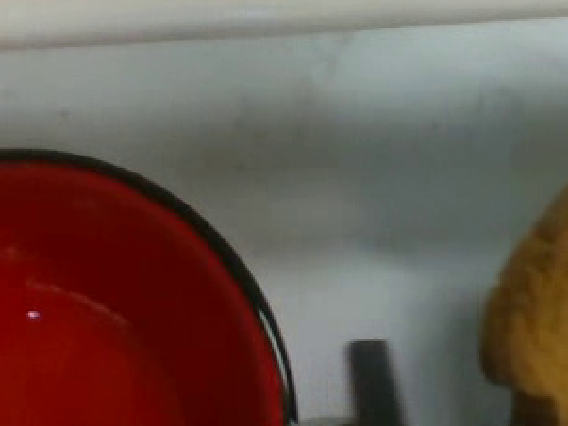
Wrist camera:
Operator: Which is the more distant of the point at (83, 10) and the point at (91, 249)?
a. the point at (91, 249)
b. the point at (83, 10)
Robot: a
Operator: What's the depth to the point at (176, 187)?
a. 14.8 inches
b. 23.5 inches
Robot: a
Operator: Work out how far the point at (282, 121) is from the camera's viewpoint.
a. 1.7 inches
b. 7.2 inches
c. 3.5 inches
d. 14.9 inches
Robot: d
